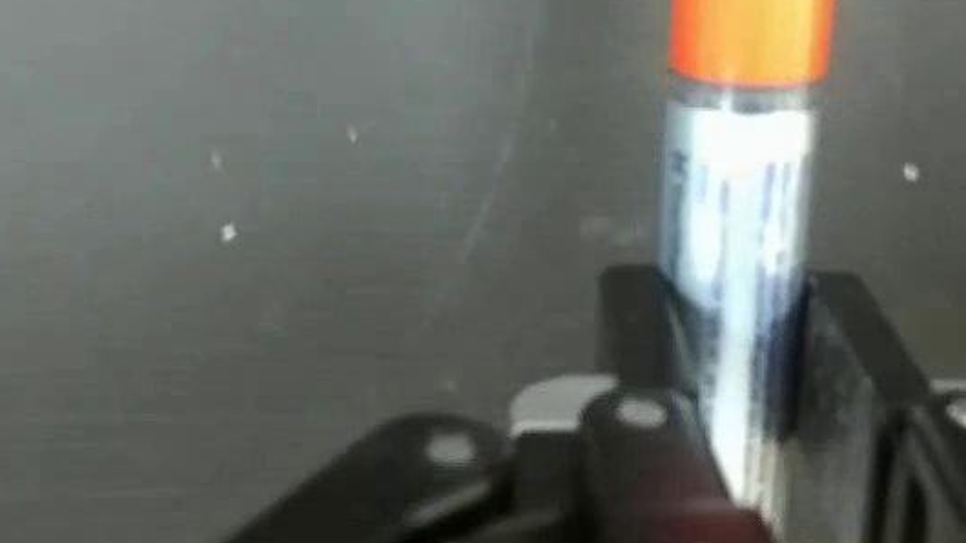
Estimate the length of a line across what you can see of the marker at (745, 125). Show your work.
Real size ≈ 1.8 cm
Endpoints: (666, 121), (815, 130)
Size in the image = √((815 − 666)² + (130 − 121)²) = 149 px
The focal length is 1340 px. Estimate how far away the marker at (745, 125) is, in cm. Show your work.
Depth = focal length × real size / size in the image = 1340 × 1.8 / 149 = 16.2 cm
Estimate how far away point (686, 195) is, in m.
0.166
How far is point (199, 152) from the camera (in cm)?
23.2
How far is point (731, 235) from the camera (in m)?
0.164
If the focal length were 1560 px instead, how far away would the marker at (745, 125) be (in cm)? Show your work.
Depth = focal length × real size / size in the image = 1560 × 1.8 / 149 = 18.8 cm
